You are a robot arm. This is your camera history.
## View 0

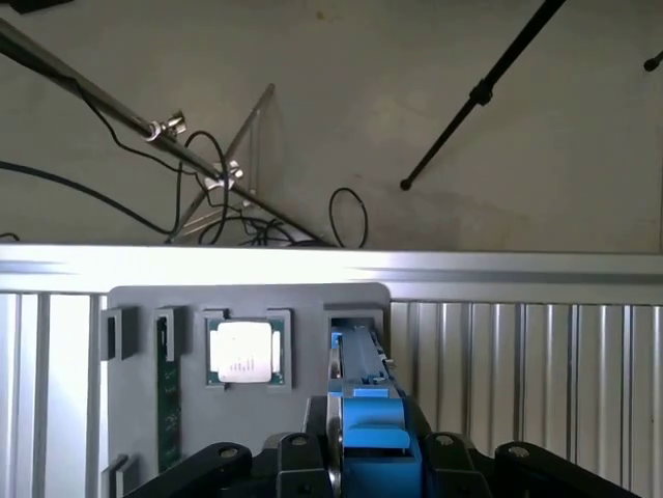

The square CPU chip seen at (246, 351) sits 285 millimetres from the camera.
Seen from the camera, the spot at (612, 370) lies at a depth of 303 millimetres.
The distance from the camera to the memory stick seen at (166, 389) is 280 millimetres.
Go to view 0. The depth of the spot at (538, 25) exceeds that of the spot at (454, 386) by 248 millimetres.
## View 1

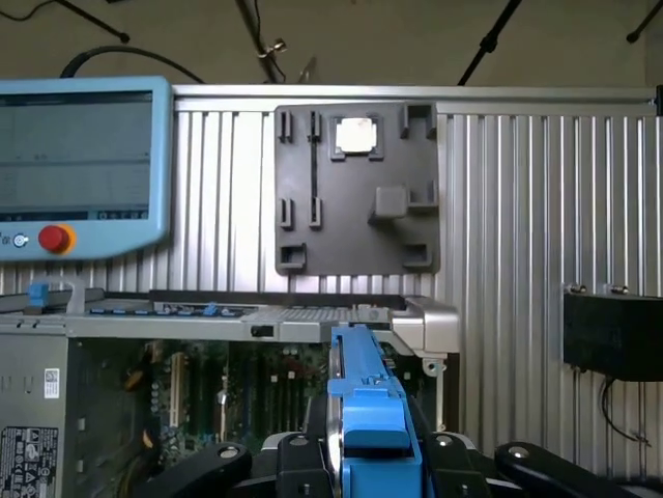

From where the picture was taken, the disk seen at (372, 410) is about 100 millimetres away.
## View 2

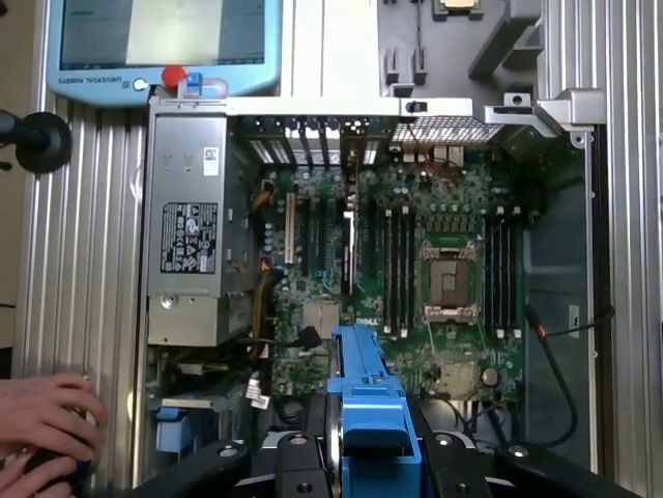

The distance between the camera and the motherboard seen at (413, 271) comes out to 504 millimetres.
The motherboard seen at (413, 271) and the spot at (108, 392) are 431 millimetres apart.
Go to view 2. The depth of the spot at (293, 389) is 506 millimetres.
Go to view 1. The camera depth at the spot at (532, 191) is 515 millimetres.
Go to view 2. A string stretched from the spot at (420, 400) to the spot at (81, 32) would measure 644 millimetres.
